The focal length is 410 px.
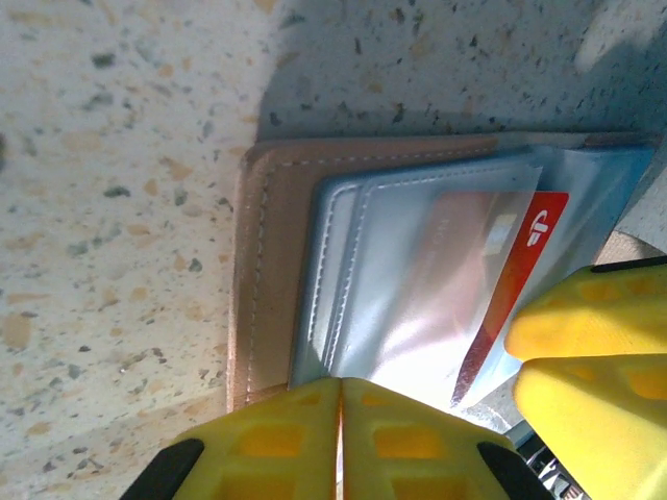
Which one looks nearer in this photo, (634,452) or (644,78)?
(634,452)

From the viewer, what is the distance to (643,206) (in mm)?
195

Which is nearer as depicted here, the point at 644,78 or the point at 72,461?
the point at 72,461

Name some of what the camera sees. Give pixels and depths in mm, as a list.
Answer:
- card holder [271,271]: 70 mm

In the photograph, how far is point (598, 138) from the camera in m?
0.115

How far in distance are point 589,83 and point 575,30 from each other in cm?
2.1

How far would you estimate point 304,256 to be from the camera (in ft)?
0.234

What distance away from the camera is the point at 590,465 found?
98mm

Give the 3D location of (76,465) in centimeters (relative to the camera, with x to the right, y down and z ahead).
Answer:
(-4.6, 3.8, 7.1)

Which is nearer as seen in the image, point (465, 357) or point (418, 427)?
point (418, 427)

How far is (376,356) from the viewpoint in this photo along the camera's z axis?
9.7 centimetres

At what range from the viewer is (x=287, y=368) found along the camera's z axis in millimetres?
84

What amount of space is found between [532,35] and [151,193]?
8.2cm

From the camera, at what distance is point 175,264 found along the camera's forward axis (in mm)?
63

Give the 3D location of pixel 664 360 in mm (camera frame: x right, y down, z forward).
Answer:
(79, 27, 96)

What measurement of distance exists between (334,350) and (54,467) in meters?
0.053

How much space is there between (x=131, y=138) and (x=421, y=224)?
0.174 ft

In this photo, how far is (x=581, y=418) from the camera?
0.320 feet
